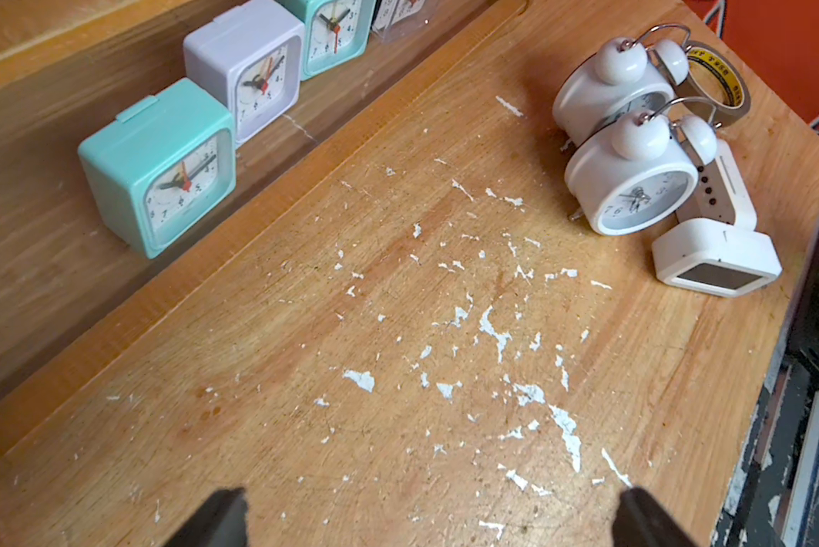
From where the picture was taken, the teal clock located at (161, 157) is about 22.3 cm away.
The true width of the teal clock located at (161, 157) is 7.2 cm.
